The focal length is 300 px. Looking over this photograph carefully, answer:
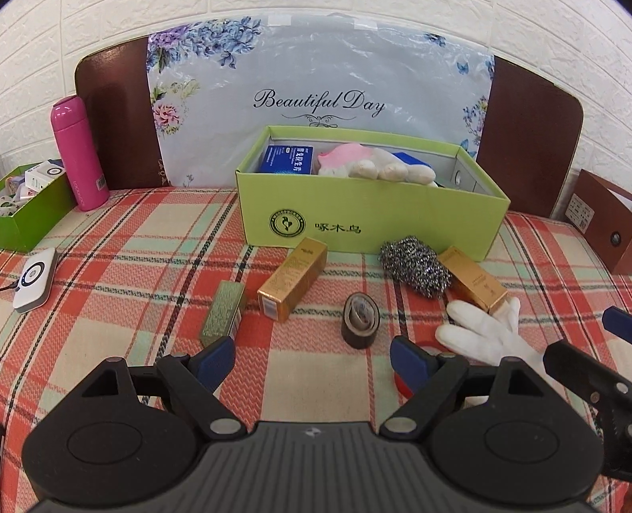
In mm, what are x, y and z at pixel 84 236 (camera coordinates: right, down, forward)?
(-322, -31, 322)

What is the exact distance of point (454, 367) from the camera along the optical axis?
0.087 meters

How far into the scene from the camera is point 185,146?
0.394 m

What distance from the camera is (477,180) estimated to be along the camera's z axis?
32.3cm

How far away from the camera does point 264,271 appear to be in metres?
0.290

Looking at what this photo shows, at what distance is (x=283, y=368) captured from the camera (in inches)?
8.50

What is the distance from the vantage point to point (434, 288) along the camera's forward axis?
0.260m

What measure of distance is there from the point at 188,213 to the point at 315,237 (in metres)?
0.183

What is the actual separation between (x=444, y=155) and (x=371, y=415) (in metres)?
0.358

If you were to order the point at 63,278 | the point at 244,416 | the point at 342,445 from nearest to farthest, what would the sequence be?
1. the point at 342,445
2. the point at 244,416
3. the point at 63,278

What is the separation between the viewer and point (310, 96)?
13.80 inches

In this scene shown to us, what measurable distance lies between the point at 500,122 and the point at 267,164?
347 mm

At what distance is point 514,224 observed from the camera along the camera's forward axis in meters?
0.384

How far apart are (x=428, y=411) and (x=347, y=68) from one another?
0.382m

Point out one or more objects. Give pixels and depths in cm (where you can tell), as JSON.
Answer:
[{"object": "pink-cuffed glove", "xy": [356, 161]}, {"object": "white glove", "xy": [486, 331], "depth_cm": 22.6}, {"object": "gold carton", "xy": [293, 279], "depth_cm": 24.6}, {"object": "steel scouring ball", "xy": [414, 266], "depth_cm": 26.3}, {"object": "blue carton", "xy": [287, 159], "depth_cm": 32.6}, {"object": "dark tape roll", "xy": [360, 320], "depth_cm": 23.2}]

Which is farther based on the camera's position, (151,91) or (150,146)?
(150,146)

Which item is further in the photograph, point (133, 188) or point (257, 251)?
point (133, 188)

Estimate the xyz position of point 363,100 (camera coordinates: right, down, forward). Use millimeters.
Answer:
(63, -207, 351)
